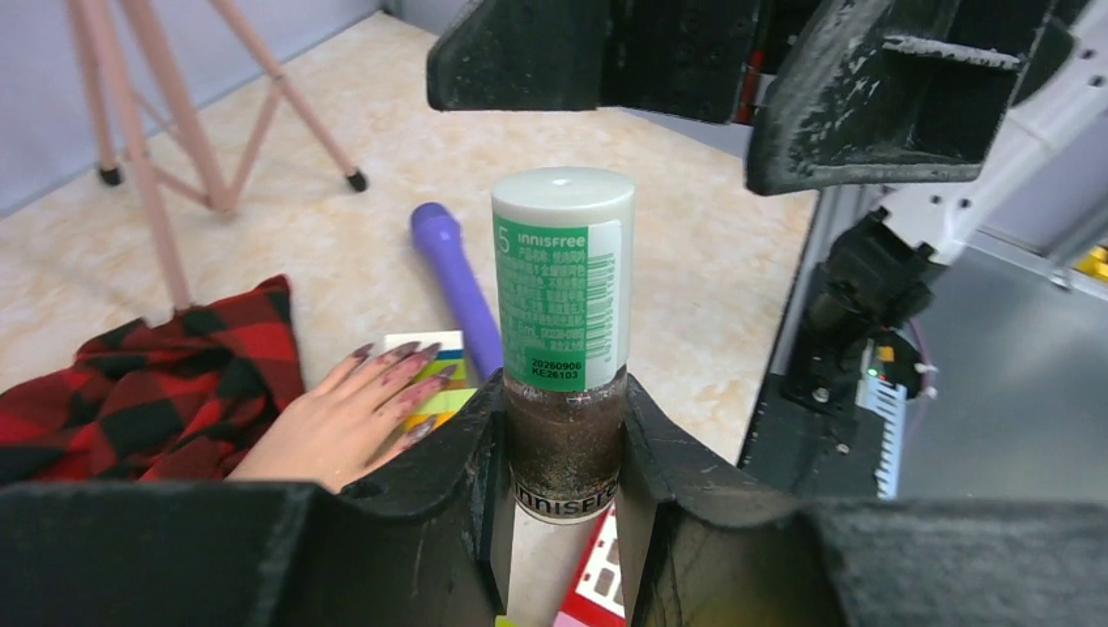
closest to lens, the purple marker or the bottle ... the bottle
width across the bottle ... 2.1cm
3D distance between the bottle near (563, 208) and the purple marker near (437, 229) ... 47.9cm
